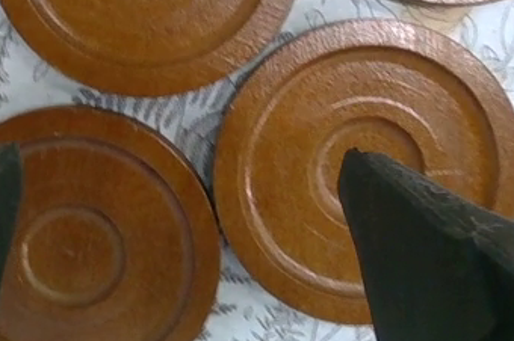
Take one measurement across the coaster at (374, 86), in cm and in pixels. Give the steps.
Real span ≈ 10.7 cm
Opposite edges: (235, 250), (485, 68)
Span in the image = √((485 - 235)² + (250 - 68)²) = 309 px
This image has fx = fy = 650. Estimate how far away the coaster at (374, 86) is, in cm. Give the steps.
Distance from the camera = focal length × real span / span in the image = 650 × 10.7 / 309 = 22.5 cm
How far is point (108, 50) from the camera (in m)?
0.226
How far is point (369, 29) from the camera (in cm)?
22.3
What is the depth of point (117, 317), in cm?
23.8
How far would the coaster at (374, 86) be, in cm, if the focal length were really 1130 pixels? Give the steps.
Distance from the camera = focal length × real span / span in the image = 1130 × 10.7 / 309 = 39.1 cm
